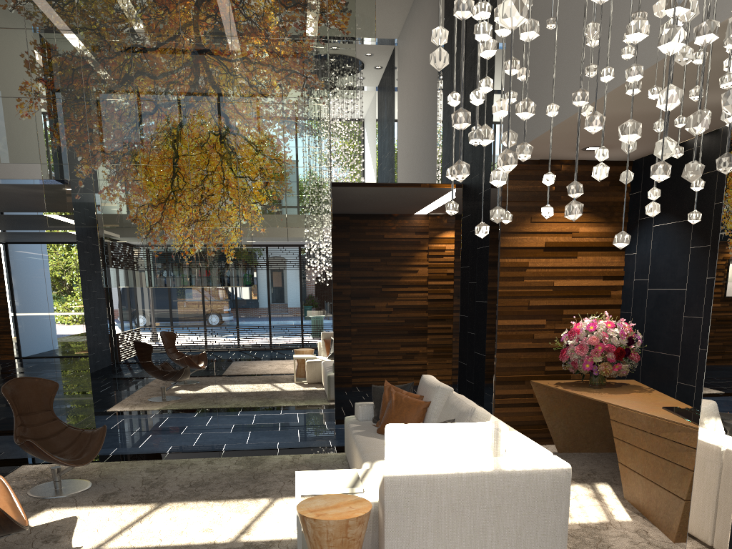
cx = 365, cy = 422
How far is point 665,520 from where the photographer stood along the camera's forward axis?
4119 mm

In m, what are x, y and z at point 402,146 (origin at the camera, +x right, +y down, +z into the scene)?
(0.41, -3.11, 6.96)

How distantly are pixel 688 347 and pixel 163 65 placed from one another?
5.33 metres

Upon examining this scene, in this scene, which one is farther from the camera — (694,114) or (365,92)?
(365,92)

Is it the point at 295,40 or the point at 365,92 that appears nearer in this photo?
the point at 295,40

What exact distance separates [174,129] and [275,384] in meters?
2.87

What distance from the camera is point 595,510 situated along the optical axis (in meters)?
4.55

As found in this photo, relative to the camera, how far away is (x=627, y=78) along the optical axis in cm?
132

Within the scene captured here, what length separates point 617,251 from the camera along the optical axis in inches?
240

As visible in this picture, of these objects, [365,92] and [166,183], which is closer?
[166,183]

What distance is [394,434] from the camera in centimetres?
342

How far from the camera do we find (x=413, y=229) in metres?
9.99

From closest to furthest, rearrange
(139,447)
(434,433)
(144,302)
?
(434,433) → (139,447) → (144,302)

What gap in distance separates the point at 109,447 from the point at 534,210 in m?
4.96

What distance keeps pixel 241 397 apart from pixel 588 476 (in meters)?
4.02

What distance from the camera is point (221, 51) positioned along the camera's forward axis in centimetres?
573

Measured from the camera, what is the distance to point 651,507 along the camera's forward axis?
434cm

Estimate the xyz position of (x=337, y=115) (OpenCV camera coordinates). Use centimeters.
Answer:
(-32, -340, 682)

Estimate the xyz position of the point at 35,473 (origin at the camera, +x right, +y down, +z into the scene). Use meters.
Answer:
(-3.00, 0.46, 5.60)

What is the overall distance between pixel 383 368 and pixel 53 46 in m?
6.28

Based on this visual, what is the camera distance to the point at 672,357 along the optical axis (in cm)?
540

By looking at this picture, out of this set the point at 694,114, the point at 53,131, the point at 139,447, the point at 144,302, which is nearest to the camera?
the point at 694,114

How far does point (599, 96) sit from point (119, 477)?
4733 mm
